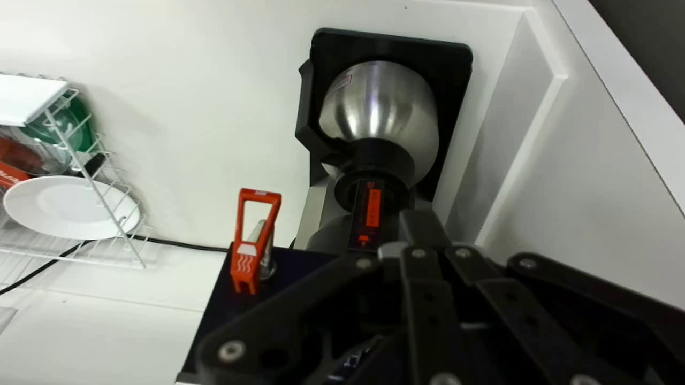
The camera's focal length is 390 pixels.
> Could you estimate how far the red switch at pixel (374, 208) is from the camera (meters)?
0.329
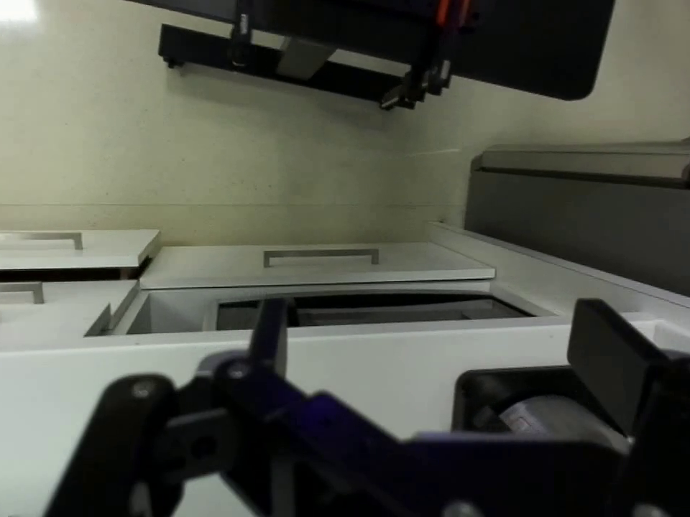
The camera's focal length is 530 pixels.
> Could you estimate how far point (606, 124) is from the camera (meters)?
1.693
